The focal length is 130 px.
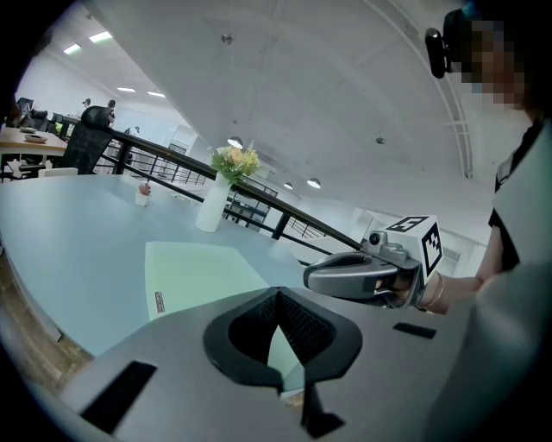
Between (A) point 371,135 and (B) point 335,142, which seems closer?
(A) point 371,135

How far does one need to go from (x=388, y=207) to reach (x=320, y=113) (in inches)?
126.68

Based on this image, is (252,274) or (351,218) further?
(351,218)

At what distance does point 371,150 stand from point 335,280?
3.624m

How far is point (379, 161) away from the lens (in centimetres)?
252.7

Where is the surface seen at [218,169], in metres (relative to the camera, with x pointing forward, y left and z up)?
(0.439, 0.213, 0.194)

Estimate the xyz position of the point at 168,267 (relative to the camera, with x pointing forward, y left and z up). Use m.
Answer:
(0.195, 0.200, -0.084)

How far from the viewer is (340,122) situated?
2314mm

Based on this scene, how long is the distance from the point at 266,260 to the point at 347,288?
423 millimetres

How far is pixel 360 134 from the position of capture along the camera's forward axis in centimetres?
228.4

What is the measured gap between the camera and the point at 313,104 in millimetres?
2243

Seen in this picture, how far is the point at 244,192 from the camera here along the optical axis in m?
0.866

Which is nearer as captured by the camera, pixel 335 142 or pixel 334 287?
pixel 334 287

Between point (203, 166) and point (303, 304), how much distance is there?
94.5 cm

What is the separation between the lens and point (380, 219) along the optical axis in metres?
4.109

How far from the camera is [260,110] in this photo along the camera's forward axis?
306.6 centimetres

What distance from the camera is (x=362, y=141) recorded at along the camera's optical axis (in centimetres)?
238.6

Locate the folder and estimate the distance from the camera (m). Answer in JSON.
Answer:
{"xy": [202, 268], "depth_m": 0.265}
